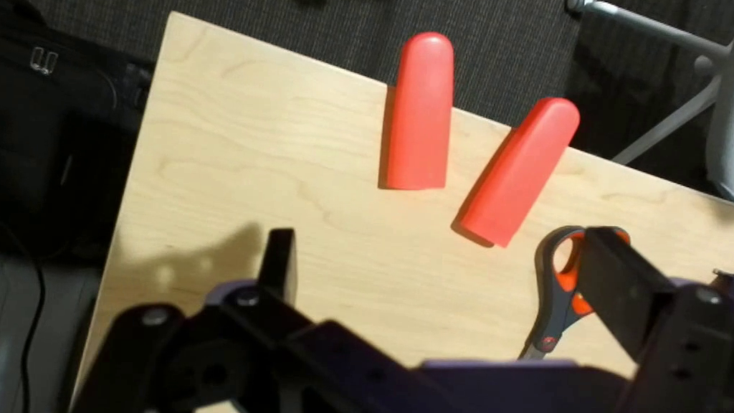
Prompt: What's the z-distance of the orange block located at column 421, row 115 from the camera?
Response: The orange block located at column 421, row 115 sits about 365 millimeters away.

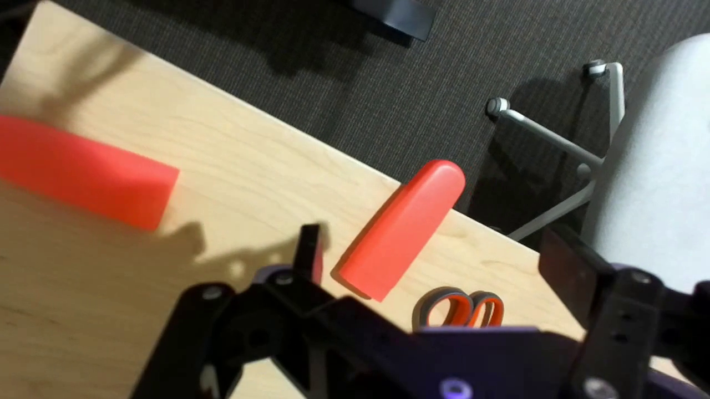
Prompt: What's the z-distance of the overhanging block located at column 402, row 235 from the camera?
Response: The overhanging block located at column 402, row 235 sits about 301 millimeters away.

